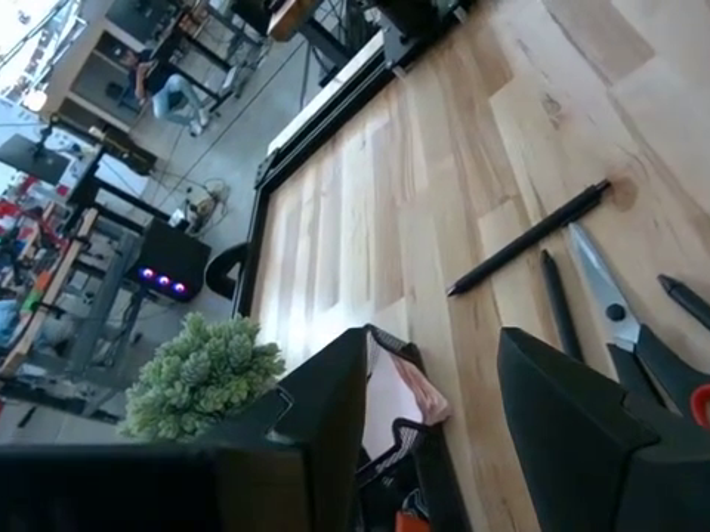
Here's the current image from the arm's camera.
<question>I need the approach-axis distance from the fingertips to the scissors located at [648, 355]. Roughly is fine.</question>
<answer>131mm.</answer>
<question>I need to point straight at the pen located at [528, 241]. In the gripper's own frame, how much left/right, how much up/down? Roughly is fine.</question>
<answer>Right by 86mm, down by 47mm.</answer>
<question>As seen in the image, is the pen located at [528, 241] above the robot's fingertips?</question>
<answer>Yes.</answer>
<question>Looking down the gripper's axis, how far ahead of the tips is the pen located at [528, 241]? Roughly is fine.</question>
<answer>248mm.</answer>
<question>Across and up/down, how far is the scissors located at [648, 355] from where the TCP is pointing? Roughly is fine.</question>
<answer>Right by 125mm, down by 76mm.</answer>
